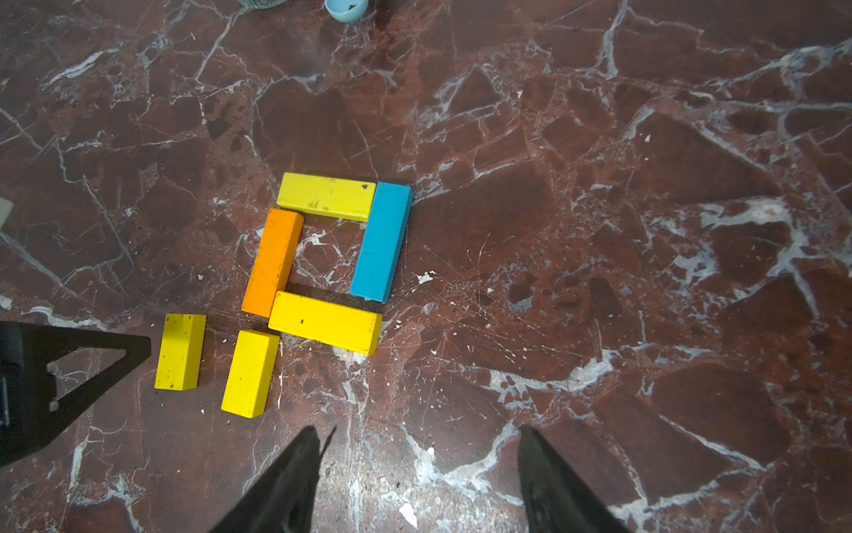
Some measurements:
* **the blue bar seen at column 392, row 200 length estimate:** 9.0 centimeters
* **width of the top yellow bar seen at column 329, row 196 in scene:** 3.2 centimeters
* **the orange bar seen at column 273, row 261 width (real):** 3.2 centimeters
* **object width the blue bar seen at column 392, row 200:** 3.2 centimeters
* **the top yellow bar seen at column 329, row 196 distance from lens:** 25.8 centimeters
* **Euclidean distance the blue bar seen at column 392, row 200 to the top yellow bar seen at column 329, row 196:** 5.6 centimeters
